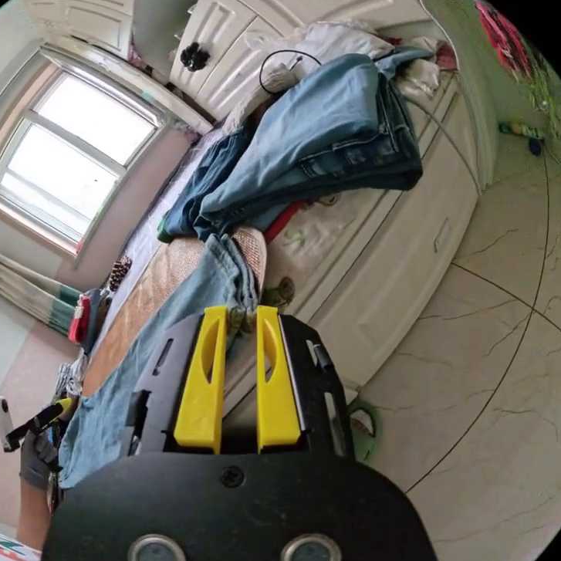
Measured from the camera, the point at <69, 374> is 97.2cm away.
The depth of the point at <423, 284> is 67.4cm.
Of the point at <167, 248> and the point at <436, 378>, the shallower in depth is the point at <436, 378>.
